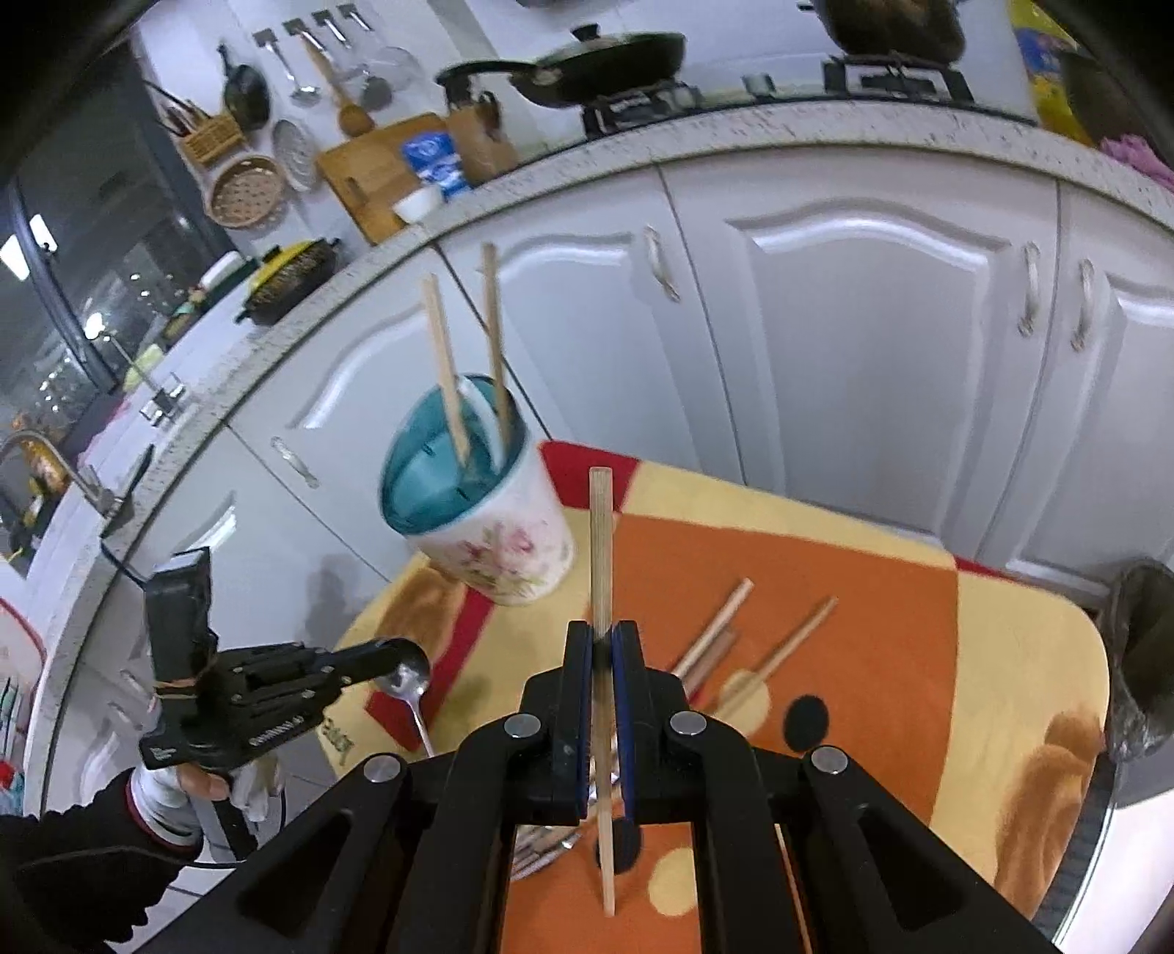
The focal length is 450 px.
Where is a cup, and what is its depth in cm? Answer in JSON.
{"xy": [486, 521], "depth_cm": 27.1}
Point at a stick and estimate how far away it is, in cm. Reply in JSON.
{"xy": [434, 306], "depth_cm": 28.7}
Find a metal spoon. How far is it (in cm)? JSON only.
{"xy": [405, 684], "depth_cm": 26.6}
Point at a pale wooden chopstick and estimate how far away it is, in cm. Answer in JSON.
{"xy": [486, 246], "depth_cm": 23.5}
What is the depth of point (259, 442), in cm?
52.6
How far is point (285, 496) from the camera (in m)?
0.581
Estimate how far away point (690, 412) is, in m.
0.711
